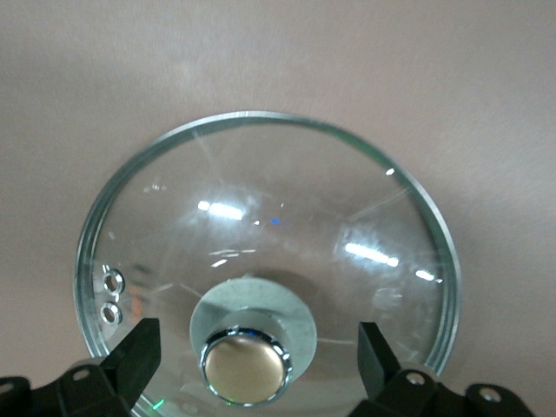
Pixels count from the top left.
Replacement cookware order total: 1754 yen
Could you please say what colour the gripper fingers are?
They are black.
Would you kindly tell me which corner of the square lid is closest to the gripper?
The lid is actually round, so it has no corners.
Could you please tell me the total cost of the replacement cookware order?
The order total is 1754 yen.
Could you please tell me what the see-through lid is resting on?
The lid is resting on a plain, flat beige surface.
Under 35 centimeters from the camera, the copper knob located at (247, 367)?
Yes
Find the depth of the lid located at (261, 199). Answer in cm.
20.4 centimeters
